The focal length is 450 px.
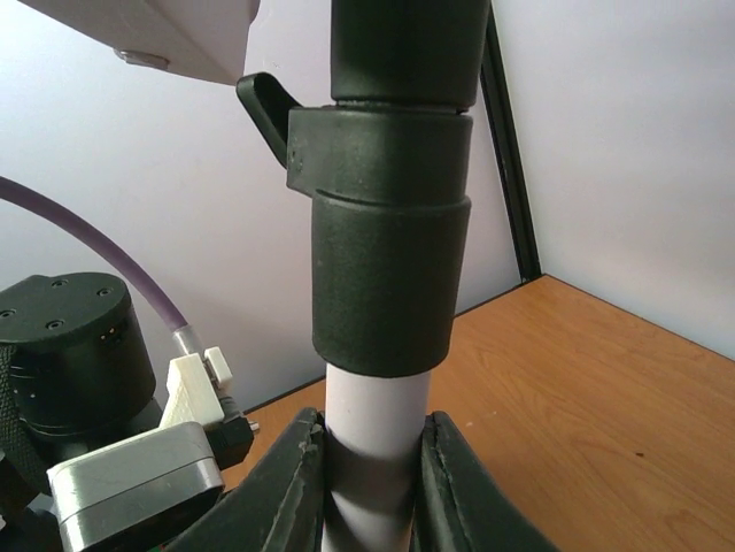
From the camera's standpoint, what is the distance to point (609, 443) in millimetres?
455

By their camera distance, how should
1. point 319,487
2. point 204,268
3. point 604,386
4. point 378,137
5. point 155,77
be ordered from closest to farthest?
point 378,137 → point 319,487 → point 604,386 → point 155,77 → point 204,268

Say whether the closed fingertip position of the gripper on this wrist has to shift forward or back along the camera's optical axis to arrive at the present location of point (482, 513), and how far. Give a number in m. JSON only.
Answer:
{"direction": "back", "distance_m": 0.039}

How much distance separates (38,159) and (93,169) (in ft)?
0.211

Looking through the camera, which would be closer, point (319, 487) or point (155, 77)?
point (319, 487)

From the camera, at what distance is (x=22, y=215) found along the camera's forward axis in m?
0.597

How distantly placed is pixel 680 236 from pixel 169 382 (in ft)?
1.849

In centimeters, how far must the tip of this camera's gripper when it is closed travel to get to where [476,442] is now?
46.0

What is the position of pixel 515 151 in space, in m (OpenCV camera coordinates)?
(0.249, -0.206, 0.753)

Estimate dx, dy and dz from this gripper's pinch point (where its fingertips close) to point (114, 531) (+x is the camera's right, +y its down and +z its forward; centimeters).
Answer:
(-6.8, 3.6, 2.2)

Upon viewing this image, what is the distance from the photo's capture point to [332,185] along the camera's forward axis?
0.069m

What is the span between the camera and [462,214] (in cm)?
7.1

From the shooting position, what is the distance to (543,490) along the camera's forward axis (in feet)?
1.418

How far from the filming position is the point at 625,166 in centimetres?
54.9

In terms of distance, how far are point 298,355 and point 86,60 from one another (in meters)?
0.524

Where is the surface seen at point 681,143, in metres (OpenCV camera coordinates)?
(0.331, -0.137, 0.467)

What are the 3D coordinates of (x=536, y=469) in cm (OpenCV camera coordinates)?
(17.3, 19.9, 45.4)

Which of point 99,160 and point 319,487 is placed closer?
point 319,487

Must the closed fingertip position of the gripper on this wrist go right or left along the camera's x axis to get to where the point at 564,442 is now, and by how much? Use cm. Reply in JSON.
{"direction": "right", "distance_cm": 20.8}

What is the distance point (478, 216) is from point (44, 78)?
667 millimetres

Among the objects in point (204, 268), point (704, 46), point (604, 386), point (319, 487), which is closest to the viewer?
point (319, 487)

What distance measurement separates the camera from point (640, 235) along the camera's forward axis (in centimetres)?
56.9

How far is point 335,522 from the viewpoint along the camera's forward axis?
3.39 inches

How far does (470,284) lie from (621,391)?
1.201 ft

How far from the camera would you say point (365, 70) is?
62 mm

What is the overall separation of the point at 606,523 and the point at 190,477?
39.7cm

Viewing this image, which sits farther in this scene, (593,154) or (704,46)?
(593,154)
